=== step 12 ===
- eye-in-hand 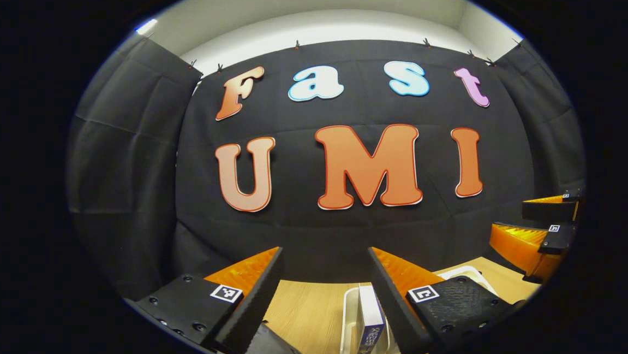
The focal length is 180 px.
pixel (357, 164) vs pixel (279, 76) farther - Pixel (279, 76)
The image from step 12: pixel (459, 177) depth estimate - 460 mm
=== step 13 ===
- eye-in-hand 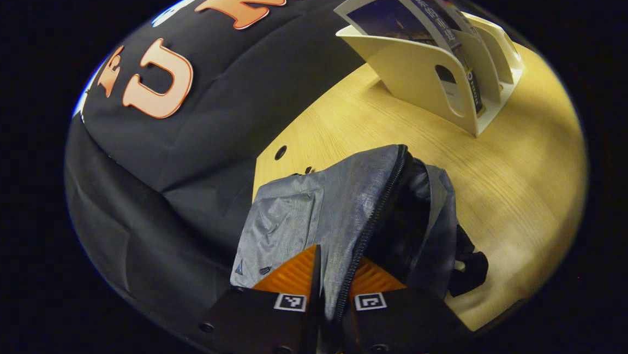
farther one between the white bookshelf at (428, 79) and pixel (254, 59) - Pixel (254, 59)
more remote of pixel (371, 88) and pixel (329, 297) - Pixel (371, 88)
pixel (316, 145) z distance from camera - 414 mm
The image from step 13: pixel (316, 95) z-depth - 567 mm
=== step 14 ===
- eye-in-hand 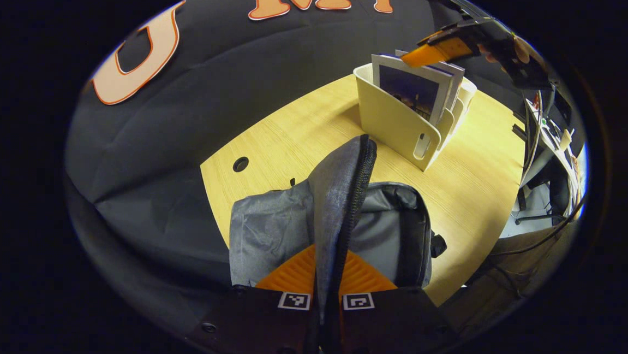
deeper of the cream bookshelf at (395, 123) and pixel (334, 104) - Pixel (334, 104)
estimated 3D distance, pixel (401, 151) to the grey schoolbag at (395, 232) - 223 mm
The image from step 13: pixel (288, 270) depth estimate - 95 mm
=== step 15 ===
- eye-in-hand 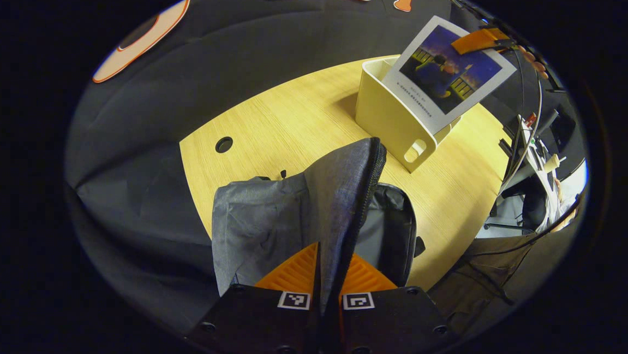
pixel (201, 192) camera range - 391 mm
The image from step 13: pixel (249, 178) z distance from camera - 749 mm
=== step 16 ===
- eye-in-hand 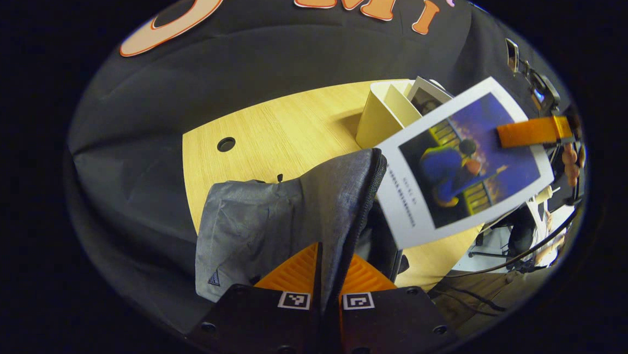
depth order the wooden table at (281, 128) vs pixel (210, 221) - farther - The wooden table at (281, 128)
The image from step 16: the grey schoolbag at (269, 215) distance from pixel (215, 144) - 329 mm
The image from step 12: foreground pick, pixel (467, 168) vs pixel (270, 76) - Pixel (467, 168)
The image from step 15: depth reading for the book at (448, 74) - 180 mm
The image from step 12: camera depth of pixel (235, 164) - 692 mm
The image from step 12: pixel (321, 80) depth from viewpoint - 654 mm
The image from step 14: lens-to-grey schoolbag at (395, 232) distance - 278 mm
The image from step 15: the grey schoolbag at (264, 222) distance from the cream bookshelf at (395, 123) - 349 mm
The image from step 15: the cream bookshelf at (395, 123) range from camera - 321 mm
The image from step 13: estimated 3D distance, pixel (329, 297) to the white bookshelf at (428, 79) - 271 mm
